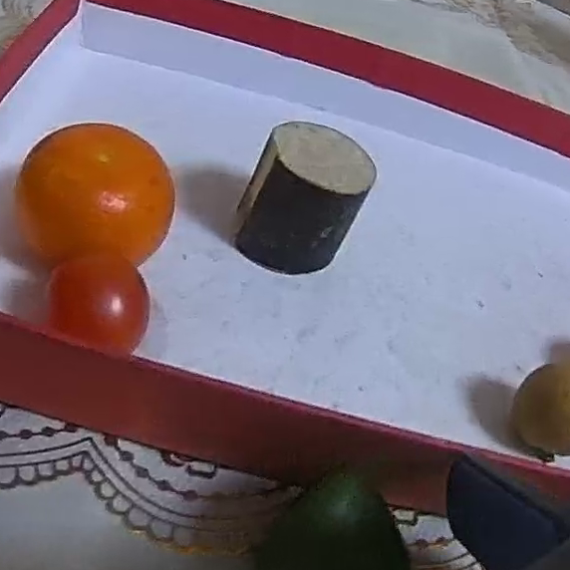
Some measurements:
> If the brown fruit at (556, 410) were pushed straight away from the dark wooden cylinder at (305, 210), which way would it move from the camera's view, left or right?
right
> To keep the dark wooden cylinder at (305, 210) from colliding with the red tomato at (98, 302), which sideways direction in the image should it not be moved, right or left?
left
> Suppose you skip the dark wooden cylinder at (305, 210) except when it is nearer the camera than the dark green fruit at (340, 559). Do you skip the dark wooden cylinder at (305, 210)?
yes
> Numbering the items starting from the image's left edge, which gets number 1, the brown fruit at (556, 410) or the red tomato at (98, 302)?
the red tomato
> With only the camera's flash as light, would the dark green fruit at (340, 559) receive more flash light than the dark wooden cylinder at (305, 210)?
yes
